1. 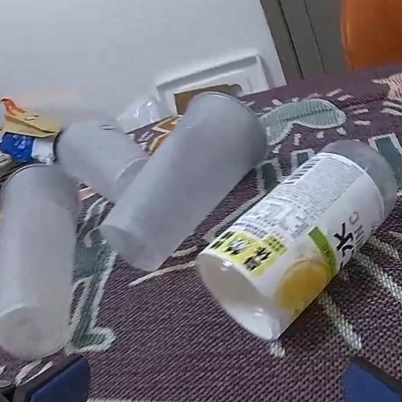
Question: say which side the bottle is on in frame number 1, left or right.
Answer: Right

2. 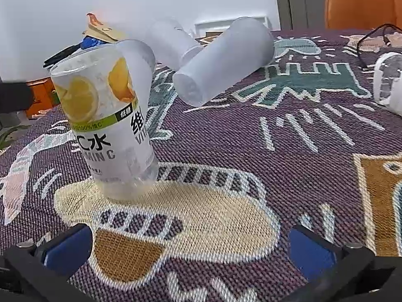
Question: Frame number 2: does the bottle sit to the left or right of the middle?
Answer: Left

